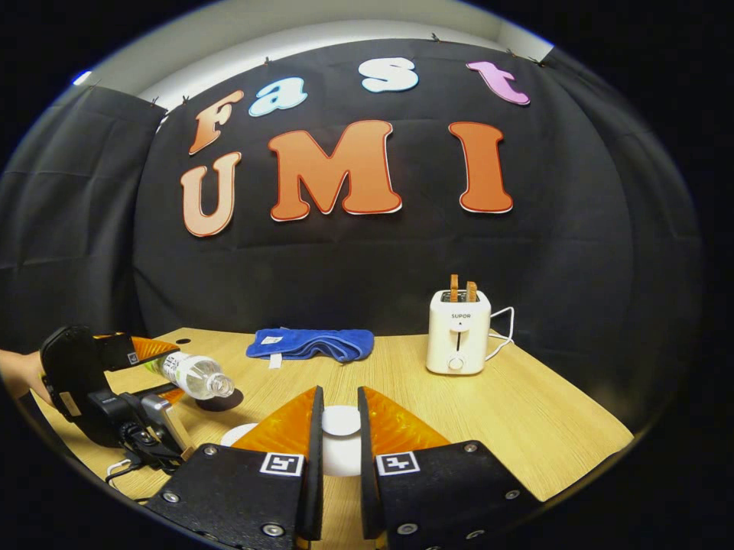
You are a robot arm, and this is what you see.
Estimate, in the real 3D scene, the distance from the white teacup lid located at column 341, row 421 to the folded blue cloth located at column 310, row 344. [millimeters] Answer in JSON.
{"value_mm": 512}
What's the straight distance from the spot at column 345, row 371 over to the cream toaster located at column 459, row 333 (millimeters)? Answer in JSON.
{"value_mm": 268}
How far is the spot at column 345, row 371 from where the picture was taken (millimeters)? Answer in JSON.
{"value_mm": 509}
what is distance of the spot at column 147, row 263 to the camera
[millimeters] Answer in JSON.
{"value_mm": 757}
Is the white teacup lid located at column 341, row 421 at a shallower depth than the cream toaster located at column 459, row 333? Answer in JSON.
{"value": true}
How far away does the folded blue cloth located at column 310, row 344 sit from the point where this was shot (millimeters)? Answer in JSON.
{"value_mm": 590}
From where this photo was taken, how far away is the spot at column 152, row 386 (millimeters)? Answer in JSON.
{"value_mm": 346}
